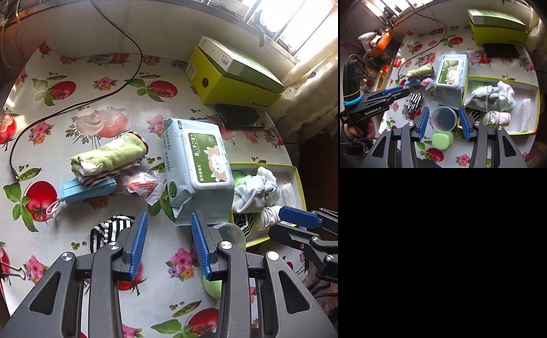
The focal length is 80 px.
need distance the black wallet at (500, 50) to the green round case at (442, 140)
15.0 inches.
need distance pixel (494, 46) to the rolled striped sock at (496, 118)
11.0 inches.
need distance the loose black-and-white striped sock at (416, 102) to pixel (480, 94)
8.6 inches.
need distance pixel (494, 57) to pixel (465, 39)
6.6 inches.
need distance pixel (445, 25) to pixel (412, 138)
21.7 inches.
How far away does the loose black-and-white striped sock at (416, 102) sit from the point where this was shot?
10.9 inches.
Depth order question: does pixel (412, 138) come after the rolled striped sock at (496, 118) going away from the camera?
No.
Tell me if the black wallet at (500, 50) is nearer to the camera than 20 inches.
Yes.
